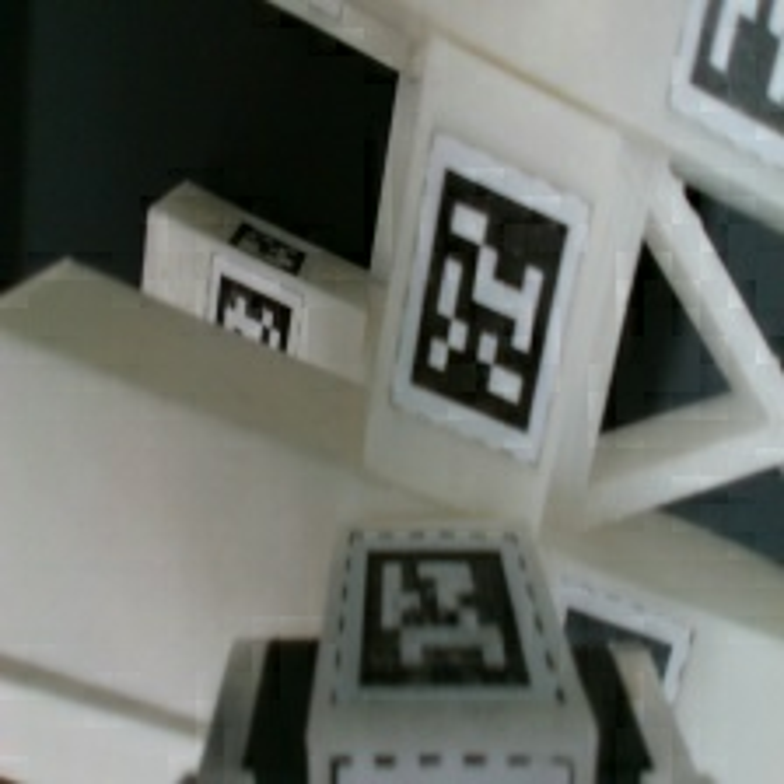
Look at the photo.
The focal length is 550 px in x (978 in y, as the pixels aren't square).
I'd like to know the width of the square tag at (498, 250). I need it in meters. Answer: 0.025
